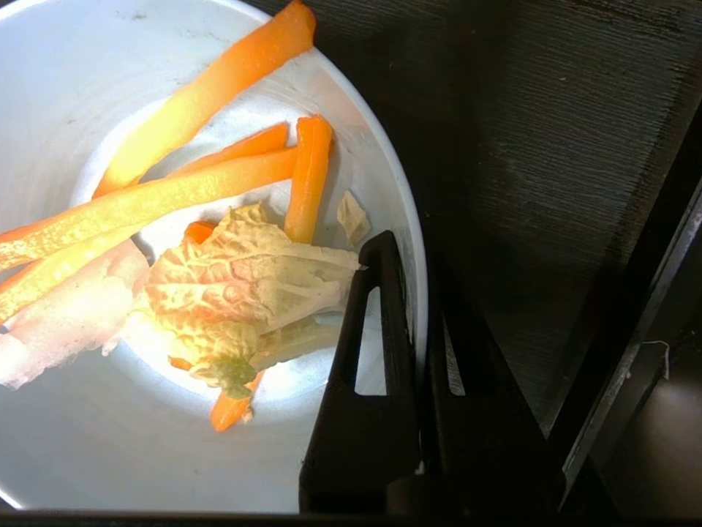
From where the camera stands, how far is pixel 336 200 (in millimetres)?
144

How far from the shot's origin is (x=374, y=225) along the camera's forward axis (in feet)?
0.450

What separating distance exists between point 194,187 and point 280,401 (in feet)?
0.252

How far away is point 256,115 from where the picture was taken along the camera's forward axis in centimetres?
14.0

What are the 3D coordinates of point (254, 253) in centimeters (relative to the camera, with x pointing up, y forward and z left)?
(0.3, 13.5, 2.7)

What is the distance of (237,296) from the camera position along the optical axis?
0.438 ft

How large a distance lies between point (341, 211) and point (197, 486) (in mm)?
97

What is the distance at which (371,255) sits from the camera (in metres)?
0.121

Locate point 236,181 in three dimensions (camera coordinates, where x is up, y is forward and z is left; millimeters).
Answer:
(23, 134, 32)

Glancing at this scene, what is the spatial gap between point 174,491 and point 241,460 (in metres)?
0.022

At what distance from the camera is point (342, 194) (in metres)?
0.142

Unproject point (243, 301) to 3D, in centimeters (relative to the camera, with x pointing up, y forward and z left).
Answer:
(-1.1, 13.3, 3.0)

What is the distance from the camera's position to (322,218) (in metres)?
0.145

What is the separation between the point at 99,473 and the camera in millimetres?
143

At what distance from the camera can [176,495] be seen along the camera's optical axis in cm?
14.7
